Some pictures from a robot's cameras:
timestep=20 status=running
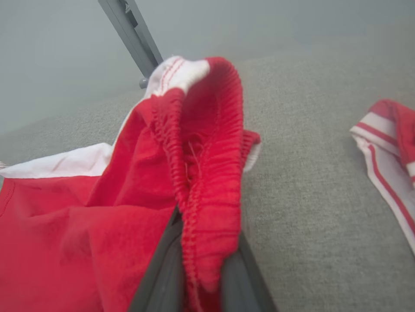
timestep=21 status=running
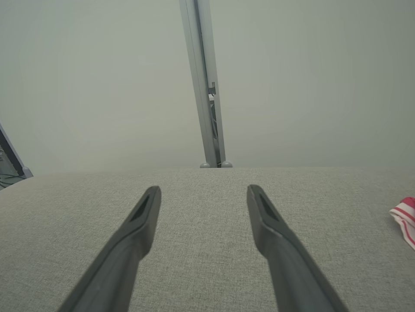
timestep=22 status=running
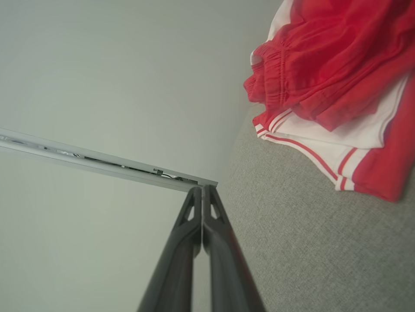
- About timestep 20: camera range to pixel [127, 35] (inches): 20.7
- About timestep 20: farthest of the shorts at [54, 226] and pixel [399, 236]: shorts at [54, 226]
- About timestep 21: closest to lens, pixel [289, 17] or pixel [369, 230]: pixel [369, 230]
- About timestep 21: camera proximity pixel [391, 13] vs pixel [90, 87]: pixel [391, 13]
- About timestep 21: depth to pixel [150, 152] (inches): 31.5
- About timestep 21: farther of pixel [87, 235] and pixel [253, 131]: pixel [253, 131]
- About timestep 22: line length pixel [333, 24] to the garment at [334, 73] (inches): 2.9
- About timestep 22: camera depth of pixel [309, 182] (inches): 8.9
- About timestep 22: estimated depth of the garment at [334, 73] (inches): 7.2
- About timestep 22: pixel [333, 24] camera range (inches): 8.6
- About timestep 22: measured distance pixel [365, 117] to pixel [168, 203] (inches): 28.1
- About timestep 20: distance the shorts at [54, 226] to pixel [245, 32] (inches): 20.7
